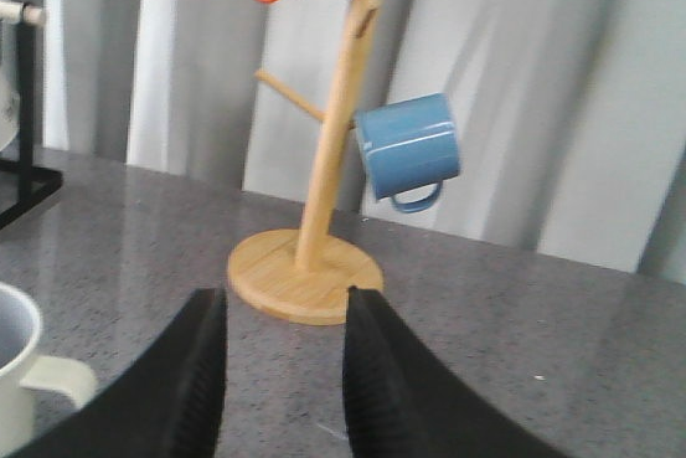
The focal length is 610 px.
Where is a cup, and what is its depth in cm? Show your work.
Location: (406, 138)
Endpoints: (365, 167), (457, 144)
Apparent size = √((457 − 365)² + (167 − 144)²) = 95 px
Physical size ≈ 6.8 cm
Depth = focal length × physical size ÷ apparent size = 610 × 6.8 ÷ 95 = 43.7 cm
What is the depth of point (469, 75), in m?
0.571
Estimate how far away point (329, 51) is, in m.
0.572
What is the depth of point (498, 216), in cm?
63.6
